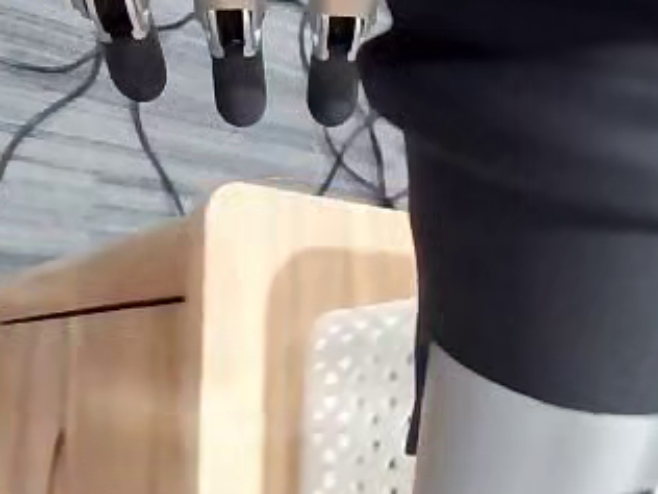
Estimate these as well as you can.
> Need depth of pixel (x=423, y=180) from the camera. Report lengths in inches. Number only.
2.6
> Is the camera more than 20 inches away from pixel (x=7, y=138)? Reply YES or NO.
YES.
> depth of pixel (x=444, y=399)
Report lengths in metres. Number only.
0.078
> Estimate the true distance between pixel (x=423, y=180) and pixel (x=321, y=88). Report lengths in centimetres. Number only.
11.5
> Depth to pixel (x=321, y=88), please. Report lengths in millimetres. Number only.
174
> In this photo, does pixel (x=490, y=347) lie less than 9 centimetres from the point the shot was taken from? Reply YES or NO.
YES.
